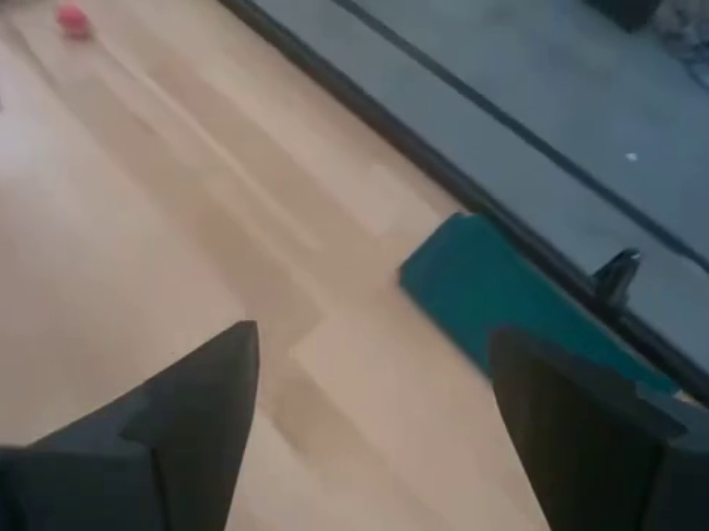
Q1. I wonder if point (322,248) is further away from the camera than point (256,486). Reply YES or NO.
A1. YES

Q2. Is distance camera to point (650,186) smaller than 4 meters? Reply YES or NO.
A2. YES

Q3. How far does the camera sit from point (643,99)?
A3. 2.122 meters

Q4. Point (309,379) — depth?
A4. 0.384 meters

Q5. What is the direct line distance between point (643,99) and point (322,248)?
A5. 2.228 meters

